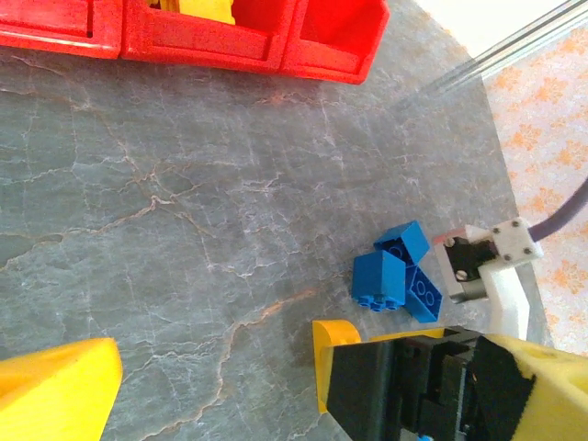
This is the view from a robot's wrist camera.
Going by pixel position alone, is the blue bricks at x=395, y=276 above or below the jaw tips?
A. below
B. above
B
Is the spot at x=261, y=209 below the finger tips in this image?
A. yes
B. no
B
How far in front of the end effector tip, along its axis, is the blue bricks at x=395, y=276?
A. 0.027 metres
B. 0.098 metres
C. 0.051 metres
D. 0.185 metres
D
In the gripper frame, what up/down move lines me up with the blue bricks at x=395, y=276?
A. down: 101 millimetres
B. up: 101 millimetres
A
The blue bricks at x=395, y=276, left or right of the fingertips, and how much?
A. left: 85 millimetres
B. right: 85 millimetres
B
